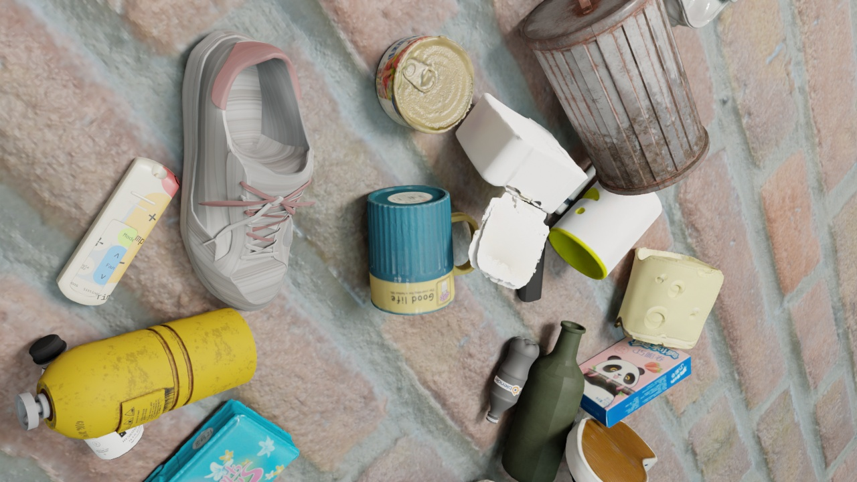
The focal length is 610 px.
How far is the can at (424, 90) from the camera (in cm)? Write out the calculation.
Opposite edges: (375, 83), (473, 83)
Physical span across the view: about 9.1 cm
Span in pixels = 473 - 375 = 98 px
Distance from the camera = focal length * physical span / span in pixels = 610 * 9.1 / 98 = 56.6 cm
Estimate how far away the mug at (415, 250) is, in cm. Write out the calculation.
Opposite edges: (421, 185), (421, 314)
Physical span across the view: about 12.5 cm
Span in pixels = 314 - 185 = 129 px
Distance from the camera = focal length * physical span / span in pixels = 610 * 12.5 / 129 = 59.1 cm
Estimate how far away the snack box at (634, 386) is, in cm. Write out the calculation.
Opposite edges: (587, 413), (681, 350)
Physical span across the view: about 15.0 cm
Span in pixels = sqrt((681 - 587)^2 + (413 - 350)^2) = 113 px
Distance from the camera = focal length * physical span / span in pixels = 610 * 15.0 / 113 = 81.0 cm
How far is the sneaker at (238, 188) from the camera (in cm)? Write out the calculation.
Opposite edges: (247, 37), (243, 310)
Physical span across the view: about 21.8 cm
Span in pixels = sqrt((247 - 243)^2 + (310 - 37)^2) = 273 px
Distance from the camera = focal length * physical span / span in pixels = 610 * 21.8 / 273 = 48.7 cm
